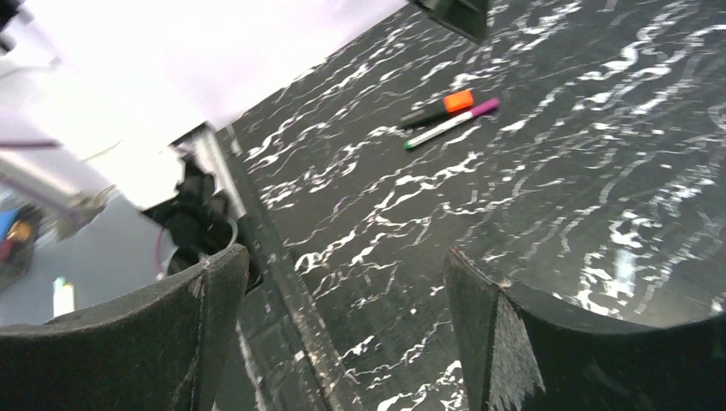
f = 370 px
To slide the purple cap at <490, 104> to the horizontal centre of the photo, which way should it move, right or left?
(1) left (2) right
1
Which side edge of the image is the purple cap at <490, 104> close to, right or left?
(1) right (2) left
1
